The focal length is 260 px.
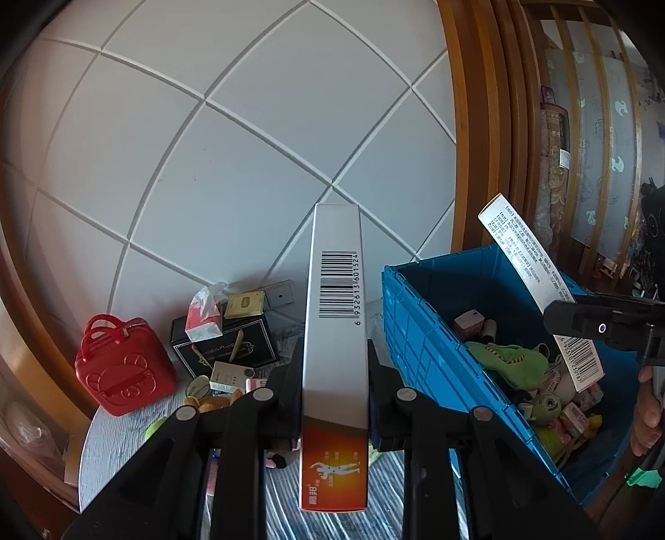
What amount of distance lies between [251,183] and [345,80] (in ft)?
1.267

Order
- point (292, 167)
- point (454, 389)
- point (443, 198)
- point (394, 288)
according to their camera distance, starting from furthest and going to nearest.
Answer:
point (443, 198)
point (292, 167)
point (394, 288)
point (454, 389)

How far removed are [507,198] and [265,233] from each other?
850 millimetres

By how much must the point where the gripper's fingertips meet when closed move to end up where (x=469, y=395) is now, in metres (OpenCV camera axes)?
(0.183, 0.117, 0.151)

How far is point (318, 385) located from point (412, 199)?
81.6 centimetres

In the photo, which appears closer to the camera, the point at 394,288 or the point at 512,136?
the point at 394,288

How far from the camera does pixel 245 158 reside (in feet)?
1.860

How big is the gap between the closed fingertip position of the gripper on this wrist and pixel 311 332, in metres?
0.029

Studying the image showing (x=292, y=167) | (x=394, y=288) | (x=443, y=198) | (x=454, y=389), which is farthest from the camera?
(x=443, y=198)

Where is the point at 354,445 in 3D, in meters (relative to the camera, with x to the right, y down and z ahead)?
(0.008, 0.060, 0.079)

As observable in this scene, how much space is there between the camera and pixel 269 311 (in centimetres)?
79.6

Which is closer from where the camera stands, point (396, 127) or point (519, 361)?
point (519, 361)

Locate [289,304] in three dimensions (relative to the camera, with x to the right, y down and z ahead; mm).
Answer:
(-134, 73, 813)

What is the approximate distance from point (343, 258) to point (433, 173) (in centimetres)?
81.6

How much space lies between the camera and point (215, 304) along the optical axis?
59.6 cm

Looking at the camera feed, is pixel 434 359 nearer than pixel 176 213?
Yes

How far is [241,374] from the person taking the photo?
627 millimetres

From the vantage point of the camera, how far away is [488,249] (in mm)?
591

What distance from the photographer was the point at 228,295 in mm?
725

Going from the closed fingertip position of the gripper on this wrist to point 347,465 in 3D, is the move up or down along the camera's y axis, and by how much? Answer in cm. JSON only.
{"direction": "down", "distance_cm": 3.2}

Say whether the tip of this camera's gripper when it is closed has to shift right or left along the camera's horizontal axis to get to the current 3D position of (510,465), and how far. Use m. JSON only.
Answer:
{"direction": "right", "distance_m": 0.054}

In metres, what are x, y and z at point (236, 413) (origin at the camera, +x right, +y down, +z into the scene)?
(-0.030, 0.042, 0.069)

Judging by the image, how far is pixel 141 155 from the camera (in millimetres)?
445

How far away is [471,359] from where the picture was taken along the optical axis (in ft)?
0.987

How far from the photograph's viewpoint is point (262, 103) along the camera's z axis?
19.99 inches

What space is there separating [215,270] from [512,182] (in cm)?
106.8

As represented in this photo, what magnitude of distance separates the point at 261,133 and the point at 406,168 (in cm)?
45.0
